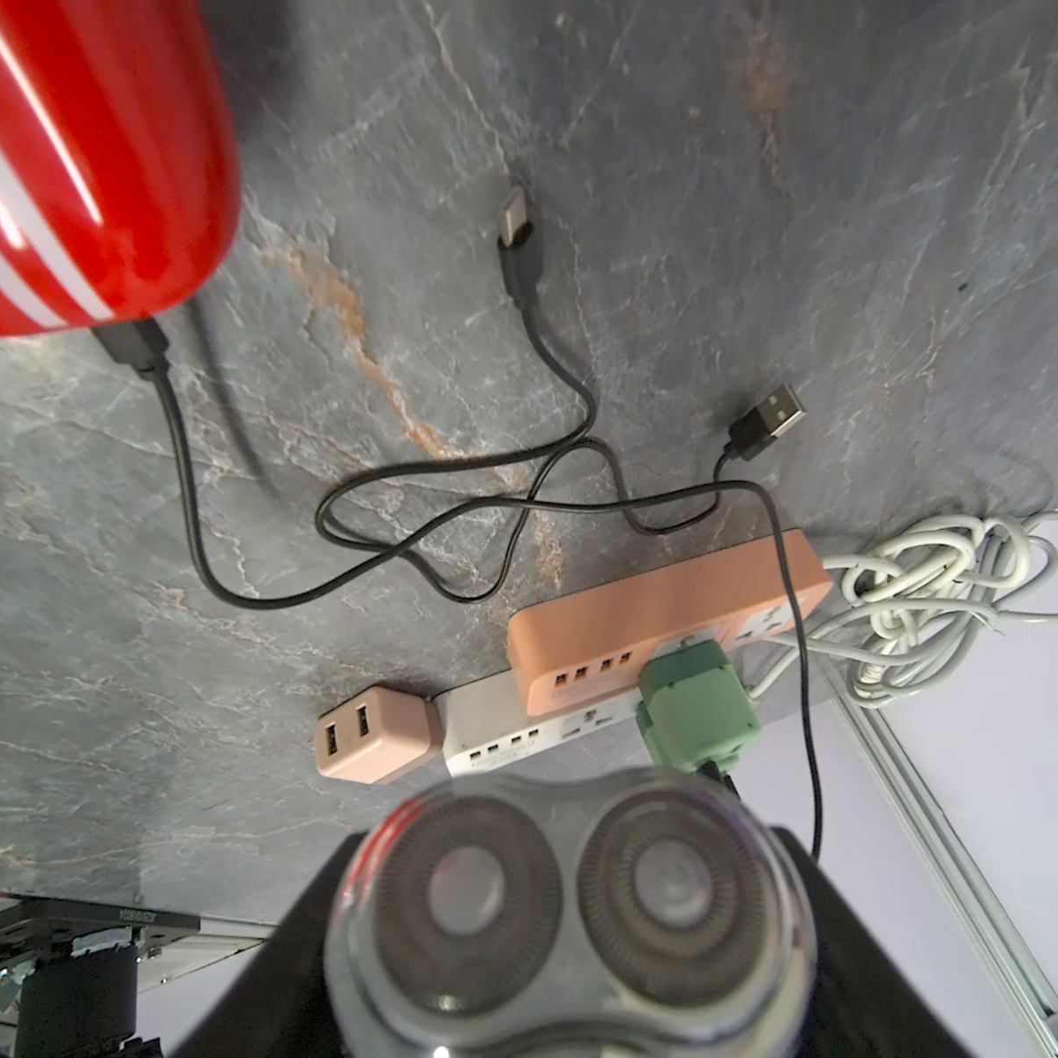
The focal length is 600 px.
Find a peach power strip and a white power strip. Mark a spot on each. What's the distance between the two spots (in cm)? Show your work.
Peach power strip: pixel (584, 641), depth ≈ 26.3 cm
White power strip: pixel (491, 733), depth ≈ 30.1 cm
Offset in the image plane ≈ 6.8 cm
Depth offset = 30.1 - 26.3 = 3.8 cm
Distance = √(offset in the image plane² + depth offset²) = √(6.8² + 3.8²) = 7.8 cm
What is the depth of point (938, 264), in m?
0.189
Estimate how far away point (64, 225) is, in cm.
7.4
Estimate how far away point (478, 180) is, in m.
0.120
